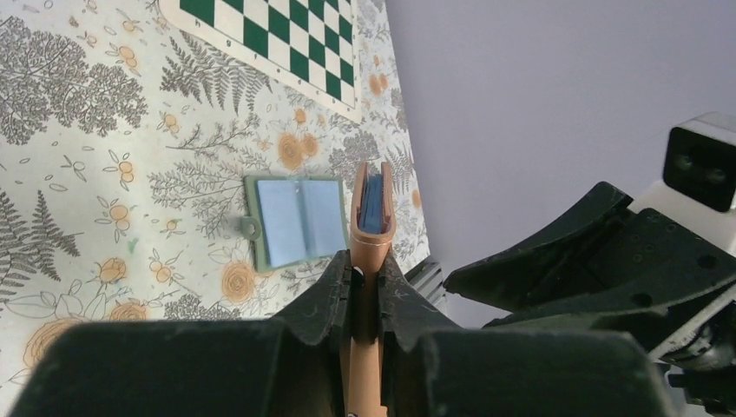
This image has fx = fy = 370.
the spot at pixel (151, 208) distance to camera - 31 centimeters.
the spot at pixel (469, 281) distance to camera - 22 centimeters.
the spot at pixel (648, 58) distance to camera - 59 centimeters.
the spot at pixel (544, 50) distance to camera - 66 centimeters.
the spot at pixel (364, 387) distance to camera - 15 centimeters.
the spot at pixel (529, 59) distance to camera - 67 centimeters.
